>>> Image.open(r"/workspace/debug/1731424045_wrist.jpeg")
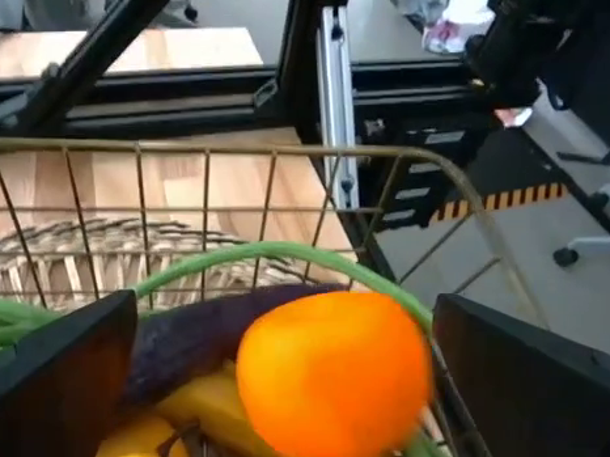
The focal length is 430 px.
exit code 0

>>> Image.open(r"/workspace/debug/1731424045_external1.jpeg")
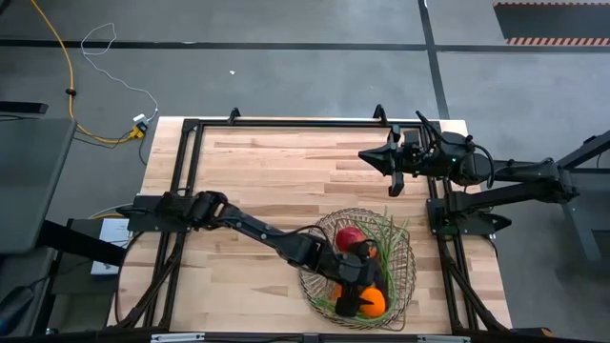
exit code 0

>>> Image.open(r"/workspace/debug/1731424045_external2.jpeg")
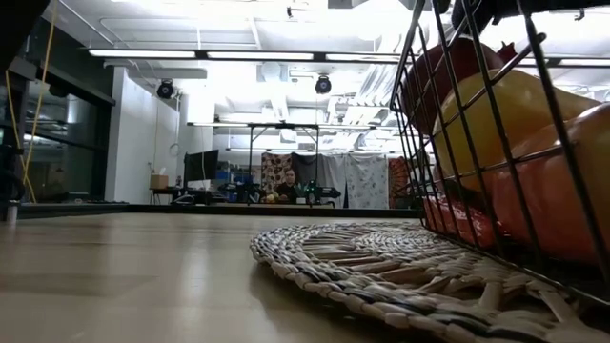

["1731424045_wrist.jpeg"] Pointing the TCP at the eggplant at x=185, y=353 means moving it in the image down.
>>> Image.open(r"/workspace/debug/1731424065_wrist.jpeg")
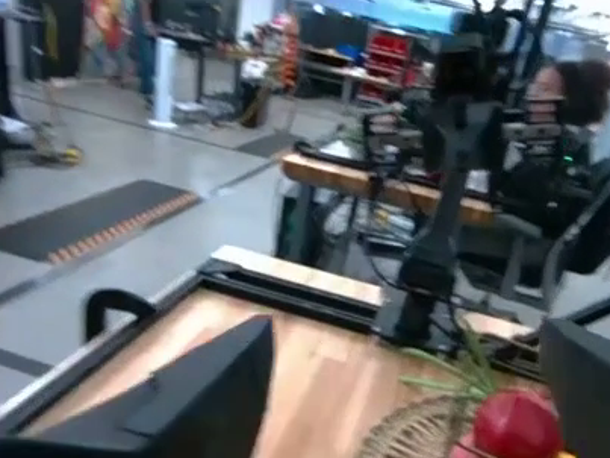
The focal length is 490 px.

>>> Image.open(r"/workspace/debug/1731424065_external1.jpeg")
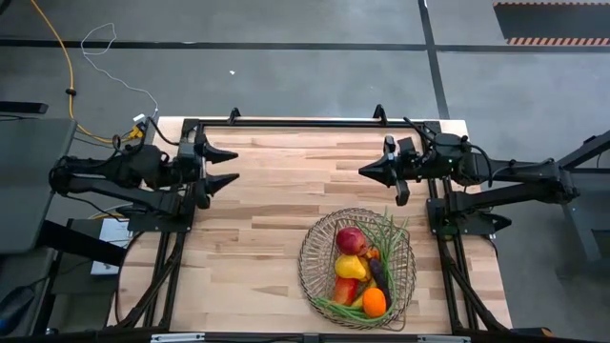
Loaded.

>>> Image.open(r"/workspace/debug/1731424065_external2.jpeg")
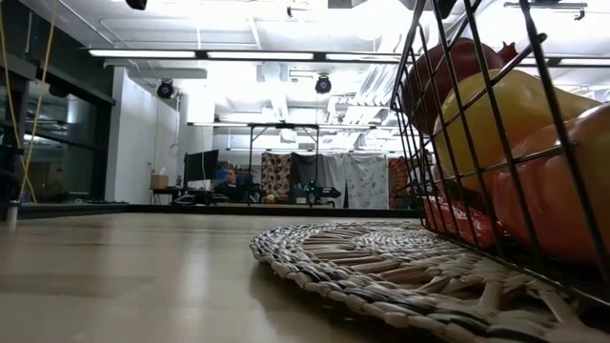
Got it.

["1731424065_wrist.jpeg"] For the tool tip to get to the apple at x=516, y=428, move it 12 centimeters right, 23 centimeters down and 25 centimeters forward.
